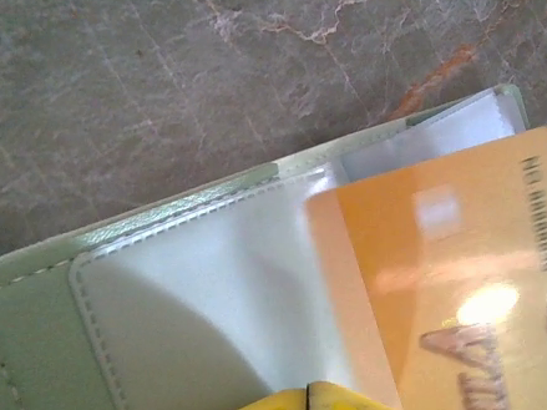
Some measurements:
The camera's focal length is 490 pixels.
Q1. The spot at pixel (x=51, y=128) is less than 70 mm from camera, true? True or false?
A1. False.

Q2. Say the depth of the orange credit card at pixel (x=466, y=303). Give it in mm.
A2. ~99 mm.

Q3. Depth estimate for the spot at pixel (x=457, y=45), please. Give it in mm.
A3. ~150 mm.

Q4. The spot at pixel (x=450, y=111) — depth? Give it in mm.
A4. ~131 mm.

